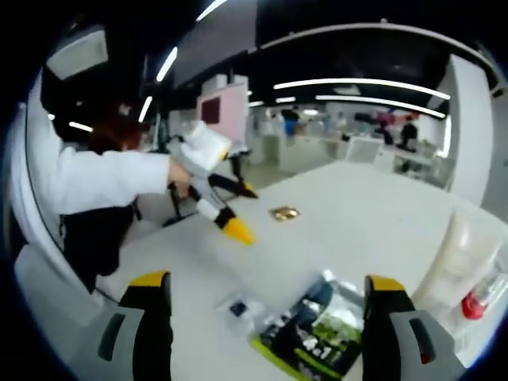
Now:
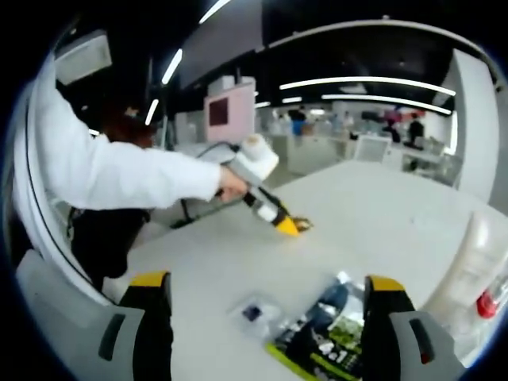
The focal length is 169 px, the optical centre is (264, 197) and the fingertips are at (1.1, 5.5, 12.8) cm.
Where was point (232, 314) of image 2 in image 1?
[219, 310]
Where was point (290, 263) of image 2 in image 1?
[275, 260]
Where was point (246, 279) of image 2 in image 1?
[232, 276]
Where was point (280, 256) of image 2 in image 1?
[265, 254]
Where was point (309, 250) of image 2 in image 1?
[293, 247]
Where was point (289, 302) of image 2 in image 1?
[273, 298]
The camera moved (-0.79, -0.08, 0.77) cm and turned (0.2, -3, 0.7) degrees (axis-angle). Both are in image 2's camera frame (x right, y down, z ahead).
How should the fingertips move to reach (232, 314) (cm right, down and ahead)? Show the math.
Same point in image 1: (219, 310)
Lens distortion: too large to triangulate
Depth by eye ≈ 18.2 cm
Right of the camera ≈ -4.3 cm
Down from the camera ≈ 15.5 cm
From the fingertips = (right, down, depth) − fingertips = (-4.3, 15.5, 18.2) − (1.1, 5.5, 12.8) = (-5.4, 10.0, 5.4) cm
If I closed now, would that point be between the fingertips? no
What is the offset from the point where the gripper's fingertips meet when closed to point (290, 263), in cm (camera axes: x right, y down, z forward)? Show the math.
Same point in image 1: (275, 260)
Lens distortion: small
With the camera's turn undone = (275, 260) rotated by (-0.2, 3, -0.7) degrees = (285, 261)
Parallax in x = 285 − 290 = -5 px, too small to triangulate
Depth by eye ≈ 26.8 cm
Right of the camera ≈ 4.5 cm
Down from the camera ≈ 11.0 cm
From the fingertips = (right, down, depth) − fingertips = (4.5, 11.0, 26.8) − (1.1, 5.5, 12.8) = (3.4, 5.5, 14.0) cm
If I closed now, would that point be between the fingertips? no
